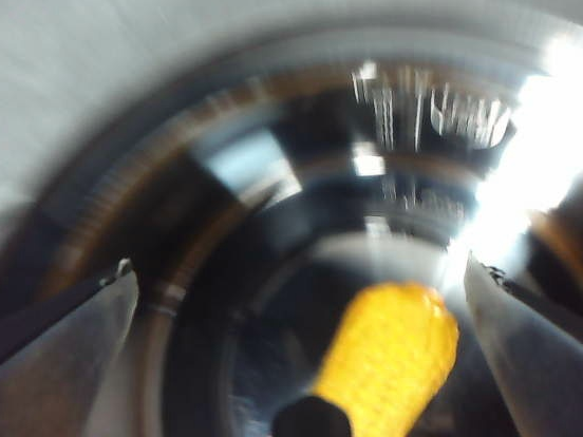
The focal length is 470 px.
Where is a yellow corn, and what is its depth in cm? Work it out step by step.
Location: (392, 358)
Opposite edges: (335, 336), (442, 386)
Apparent size = √((442 - 335)² + (386 - 336)²) = 118 px
Physical size ≈ 4.0 cm
Distance from the camera = focal length × physical size / apparent size = 470 × 4.0 / 118 = 15.9 cm
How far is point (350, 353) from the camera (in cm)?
16.6
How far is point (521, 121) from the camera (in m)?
0.174
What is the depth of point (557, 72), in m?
0.156
